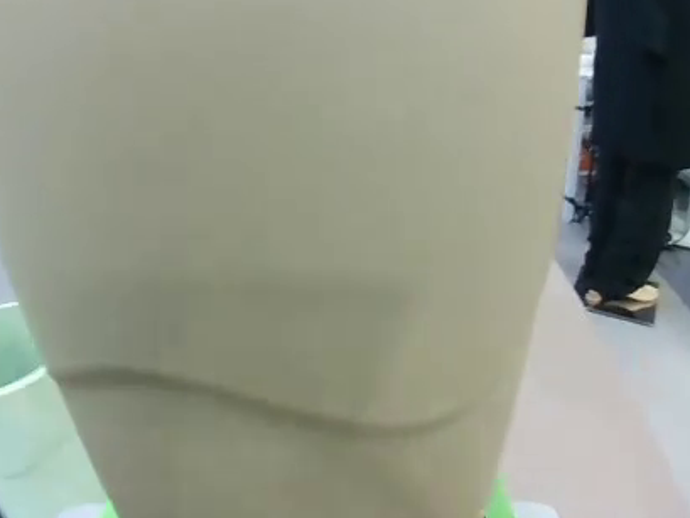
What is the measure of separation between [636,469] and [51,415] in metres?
0.374

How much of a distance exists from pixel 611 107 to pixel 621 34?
0.242 m

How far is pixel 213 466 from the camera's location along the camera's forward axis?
0.251 ft

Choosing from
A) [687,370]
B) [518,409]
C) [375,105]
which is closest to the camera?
[375,105]

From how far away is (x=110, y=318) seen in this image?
68mm

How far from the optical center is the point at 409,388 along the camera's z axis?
7.3 centimetres

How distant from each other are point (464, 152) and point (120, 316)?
0.043m

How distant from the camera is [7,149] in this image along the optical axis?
0.060 meters

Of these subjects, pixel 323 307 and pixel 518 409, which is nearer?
pixel 323 307

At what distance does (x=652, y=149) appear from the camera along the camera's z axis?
68.12 inches

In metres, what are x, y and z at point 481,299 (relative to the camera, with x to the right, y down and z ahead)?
(0.016, 0.005, 0.072)

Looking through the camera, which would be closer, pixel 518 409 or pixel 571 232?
pixel 518 409

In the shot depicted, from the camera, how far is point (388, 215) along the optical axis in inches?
2.47

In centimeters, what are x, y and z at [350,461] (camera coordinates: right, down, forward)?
(0.1, 2.6, 7.6)

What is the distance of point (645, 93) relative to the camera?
1668 millimetres

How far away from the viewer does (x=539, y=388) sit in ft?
1.537

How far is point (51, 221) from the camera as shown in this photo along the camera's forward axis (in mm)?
63

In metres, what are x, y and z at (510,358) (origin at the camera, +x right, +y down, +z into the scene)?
(0.023, 0.014, 0.082)

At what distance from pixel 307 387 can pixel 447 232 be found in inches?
0.95

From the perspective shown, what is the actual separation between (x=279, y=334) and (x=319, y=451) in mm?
18

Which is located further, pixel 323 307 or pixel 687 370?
pixel 687 370

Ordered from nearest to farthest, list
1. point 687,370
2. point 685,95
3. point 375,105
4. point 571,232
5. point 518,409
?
point 375,105 → point 518,409 → point 685,95 → point 687,370 → point 571,232
